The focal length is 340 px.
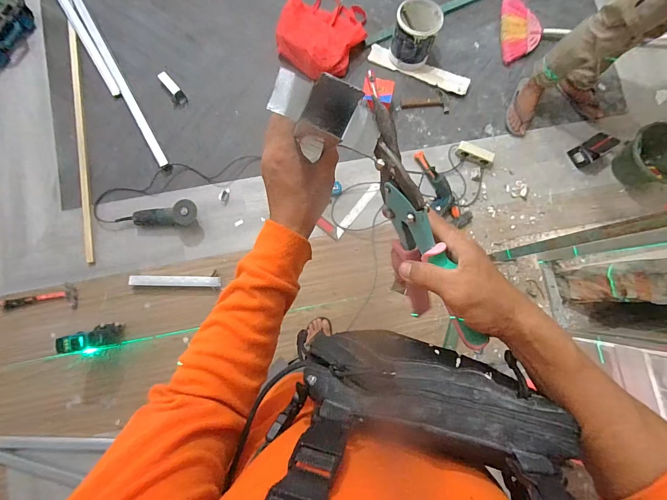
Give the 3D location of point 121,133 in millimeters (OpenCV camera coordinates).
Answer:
(-921, -503, 1458)

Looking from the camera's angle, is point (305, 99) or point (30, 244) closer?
point (305, 99)

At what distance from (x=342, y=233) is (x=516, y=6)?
1.305 metres

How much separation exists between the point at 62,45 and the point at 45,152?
494 millimetres

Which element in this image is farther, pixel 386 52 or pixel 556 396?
pixel 386 52

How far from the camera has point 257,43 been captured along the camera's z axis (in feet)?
4.922

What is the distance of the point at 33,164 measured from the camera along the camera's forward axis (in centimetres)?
144.9

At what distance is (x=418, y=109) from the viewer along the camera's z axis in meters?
1.523

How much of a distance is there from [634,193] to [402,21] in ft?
4.113

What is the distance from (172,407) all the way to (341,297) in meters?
1.137

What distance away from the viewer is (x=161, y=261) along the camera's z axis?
1.455 meters

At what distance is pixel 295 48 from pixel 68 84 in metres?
1.024

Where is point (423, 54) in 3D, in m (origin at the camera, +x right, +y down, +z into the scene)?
(0.368, -0.803, 1.411)

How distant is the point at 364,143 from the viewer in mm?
298

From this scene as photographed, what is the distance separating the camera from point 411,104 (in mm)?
1516

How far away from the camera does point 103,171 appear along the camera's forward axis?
4.793ft

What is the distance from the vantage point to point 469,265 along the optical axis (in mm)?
295

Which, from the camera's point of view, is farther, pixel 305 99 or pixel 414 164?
pixel 414 164

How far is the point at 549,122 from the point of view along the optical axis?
1.558m

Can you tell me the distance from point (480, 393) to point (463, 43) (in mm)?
1678

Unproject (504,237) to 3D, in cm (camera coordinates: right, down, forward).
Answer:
(73.5, -5.3, 147.6)
